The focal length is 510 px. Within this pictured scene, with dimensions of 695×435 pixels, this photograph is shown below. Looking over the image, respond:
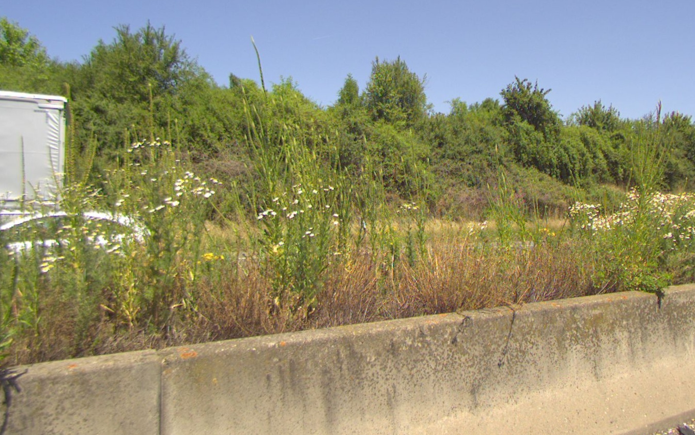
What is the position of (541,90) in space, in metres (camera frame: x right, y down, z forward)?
(14.49, -9.09, 36.45)

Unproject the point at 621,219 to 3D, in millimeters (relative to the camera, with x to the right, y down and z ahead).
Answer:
(2309, 18, 4099)

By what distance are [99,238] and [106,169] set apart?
375 millimetres

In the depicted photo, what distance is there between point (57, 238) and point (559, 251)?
3.11 meters

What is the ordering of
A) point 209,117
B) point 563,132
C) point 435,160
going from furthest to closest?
point 563,132 > point 435,160 > point 209,117

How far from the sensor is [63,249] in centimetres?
258

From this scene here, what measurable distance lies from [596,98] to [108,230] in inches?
1863

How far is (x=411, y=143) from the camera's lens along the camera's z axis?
30137 millimetres

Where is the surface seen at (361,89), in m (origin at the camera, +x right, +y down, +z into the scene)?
(1.09, -9.14, 37.30)

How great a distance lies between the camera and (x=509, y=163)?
113 ft

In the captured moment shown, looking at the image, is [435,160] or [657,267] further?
[435,160]

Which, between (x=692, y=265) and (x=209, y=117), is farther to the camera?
(x=209, y=117)

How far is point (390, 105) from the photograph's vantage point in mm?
32481

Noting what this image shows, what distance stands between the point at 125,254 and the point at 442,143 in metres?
30.3

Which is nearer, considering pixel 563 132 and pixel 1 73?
pixel 1 73

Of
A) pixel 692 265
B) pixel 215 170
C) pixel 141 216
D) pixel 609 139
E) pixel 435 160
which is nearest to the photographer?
pixel 141 216

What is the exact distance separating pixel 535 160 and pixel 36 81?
3062cm

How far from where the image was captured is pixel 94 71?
2655 centimetres

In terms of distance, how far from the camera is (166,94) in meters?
27.6

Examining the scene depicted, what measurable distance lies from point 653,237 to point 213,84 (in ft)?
92.1

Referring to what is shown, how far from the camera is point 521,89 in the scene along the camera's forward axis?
124ft

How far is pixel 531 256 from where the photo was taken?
3.65 metres

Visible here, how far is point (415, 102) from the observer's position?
118ft
